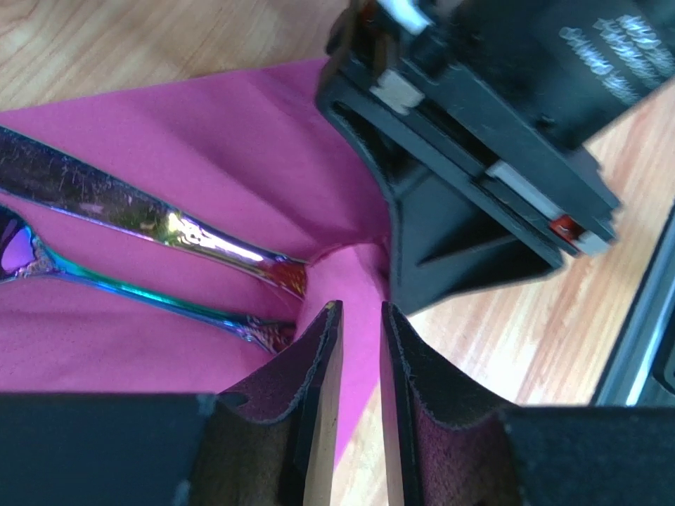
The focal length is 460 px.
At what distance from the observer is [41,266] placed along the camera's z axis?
0.511 ft

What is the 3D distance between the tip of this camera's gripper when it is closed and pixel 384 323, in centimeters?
2.5

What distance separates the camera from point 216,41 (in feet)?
0.582

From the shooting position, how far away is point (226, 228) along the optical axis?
0.597 ft

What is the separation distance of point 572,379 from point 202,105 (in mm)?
269

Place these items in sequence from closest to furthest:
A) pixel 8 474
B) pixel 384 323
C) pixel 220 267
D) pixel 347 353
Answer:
1. pixel 8 474
2. pixel 384 323
3. pixel 220 267
4. pixel 347 353

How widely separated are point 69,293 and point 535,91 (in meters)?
0.158

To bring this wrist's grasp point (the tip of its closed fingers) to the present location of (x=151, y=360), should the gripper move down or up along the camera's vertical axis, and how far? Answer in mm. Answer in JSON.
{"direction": "down", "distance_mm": 20}

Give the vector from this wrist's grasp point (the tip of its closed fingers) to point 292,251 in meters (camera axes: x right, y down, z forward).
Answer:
(-0.027, -0.021, 0.046)

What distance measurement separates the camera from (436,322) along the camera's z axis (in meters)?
0.233

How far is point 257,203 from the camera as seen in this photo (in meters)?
0.187

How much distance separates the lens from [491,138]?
0.111 m

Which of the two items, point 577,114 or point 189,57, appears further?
point 189,57

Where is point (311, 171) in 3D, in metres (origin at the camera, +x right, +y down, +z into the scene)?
(-0.011, -0.035, 0.197)

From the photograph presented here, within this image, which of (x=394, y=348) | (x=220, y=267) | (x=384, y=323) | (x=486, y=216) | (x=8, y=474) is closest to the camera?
(x=8, y=474)

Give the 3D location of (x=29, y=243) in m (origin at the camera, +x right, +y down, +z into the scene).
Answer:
(-0.101, -0.003, 0.154)

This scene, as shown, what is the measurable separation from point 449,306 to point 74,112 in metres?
0.183

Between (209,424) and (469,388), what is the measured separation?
0.059 metres

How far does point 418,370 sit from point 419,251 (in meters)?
0.087

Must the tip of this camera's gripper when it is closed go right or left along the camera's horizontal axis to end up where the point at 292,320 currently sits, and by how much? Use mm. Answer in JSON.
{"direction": "left", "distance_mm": 27}

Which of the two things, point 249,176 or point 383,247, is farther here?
point 383,247

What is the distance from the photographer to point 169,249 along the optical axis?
0.173m

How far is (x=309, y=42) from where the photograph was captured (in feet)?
0.636

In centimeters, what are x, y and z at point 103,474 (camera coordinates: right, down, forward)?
(-1.5, 1.5, 3.1)

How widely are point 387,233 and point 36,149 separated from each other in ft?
0.453

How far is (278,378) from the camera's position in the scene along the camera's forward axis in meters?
0.086
